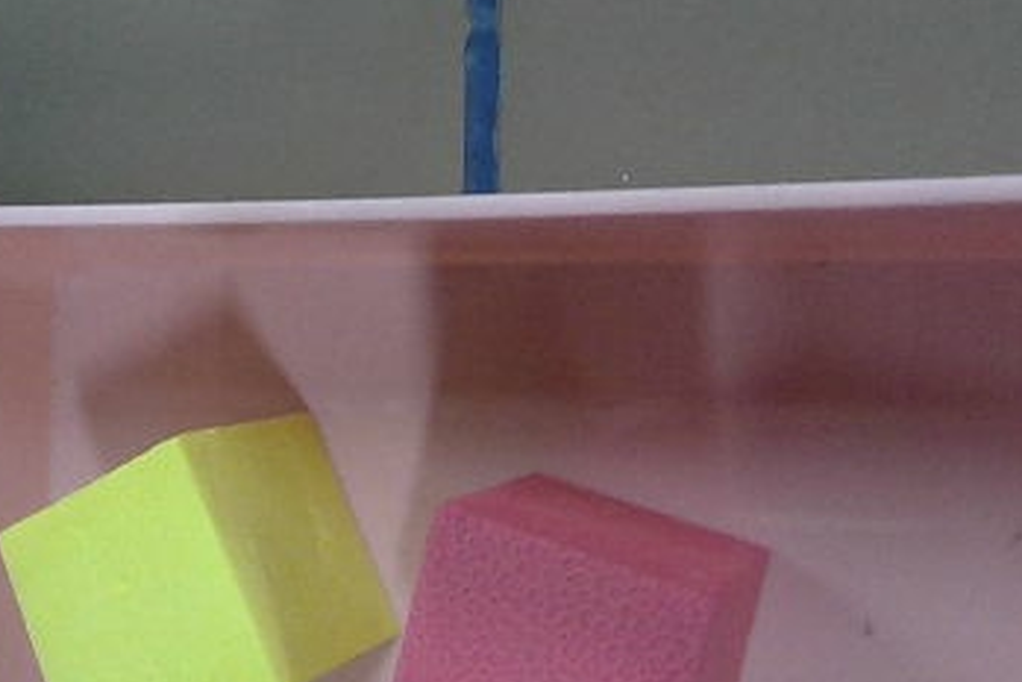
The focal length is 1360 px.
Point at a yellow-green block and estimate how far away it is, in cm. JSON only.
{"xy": [201, 583], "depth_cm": 29.3}
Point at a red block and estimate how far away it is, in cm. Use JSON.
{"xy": [568, 601], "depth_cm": 25.9}
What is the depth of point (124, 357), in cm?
37.7
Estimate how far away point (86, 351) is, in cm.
38.1
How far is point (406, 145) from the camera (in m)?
0.351
